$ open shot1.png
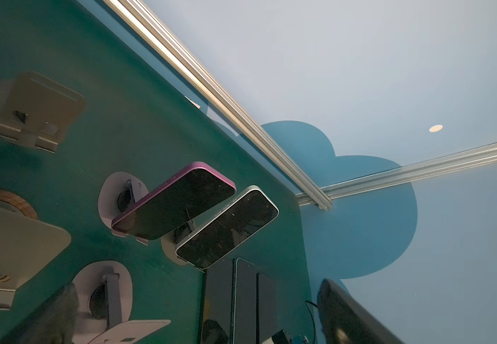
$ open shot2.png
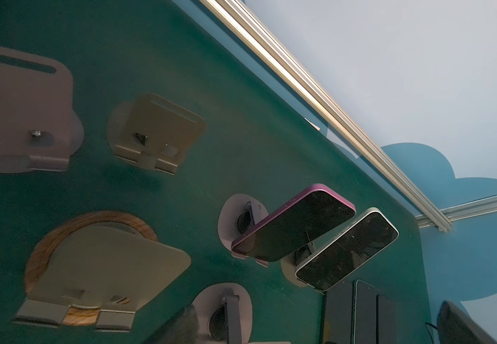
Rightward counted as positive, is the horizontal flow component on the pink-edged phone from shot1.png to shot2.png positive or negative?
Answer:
positive
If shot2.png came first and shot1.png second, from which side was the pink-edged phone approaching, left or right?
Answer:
right
